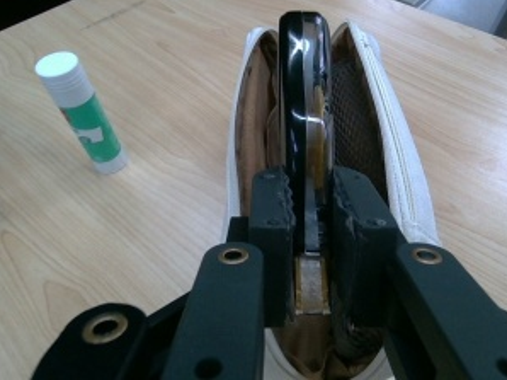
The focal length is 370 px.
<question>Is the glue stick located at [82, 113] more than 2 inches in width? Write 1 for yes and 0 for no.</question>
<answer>0</answer>
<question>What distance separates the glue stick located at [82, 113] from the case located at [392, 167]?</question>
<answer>About 8.0 inches.</answer>
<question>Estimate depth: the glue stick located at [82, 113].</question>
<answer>Somewhere near 9.7 inches.</answer>
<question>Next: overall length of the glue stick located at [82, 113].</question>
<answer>Somewhere around 3.8 inches.</answer>
